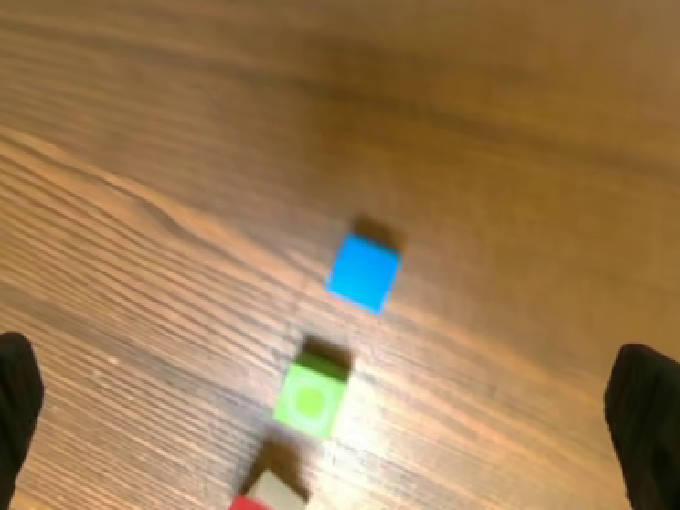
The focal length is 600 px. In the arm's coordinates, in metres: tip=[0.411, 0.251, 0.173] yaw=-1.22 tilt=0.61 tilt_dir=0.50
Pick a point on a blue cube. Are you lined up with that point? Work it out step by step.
Blue cube: at (364, 271)
Where the gripper would land if it went straight down: (360, 296)
Error right in the image: about 0.002 m
Error up in the image: about 0.011 m
Image right, in the arm's axes = (cos(yaw), sin(yaw)) = (cos(-1.22), sin(-1.22)) = (0.344, -0.939)
Image up, in the arm's axes = (-sin(yaw), cos(yaw)) = (0.939, 0.344)
Move = error right * image right + error up * image up = 0.002 * (0.344, -0.939) + 0.011 * (0.939, 0.344) = (0.011, 0.002) m
Goal = tip + move = (0.411, 0.251) + (0.011, 0.002) = (0.422, 0.253) m
Distance to move = sqrt(0.011^2 + 0.002^2) = 0.011 m
Lined up (within 0.02 m)? 0.011 < 0.02, so yes
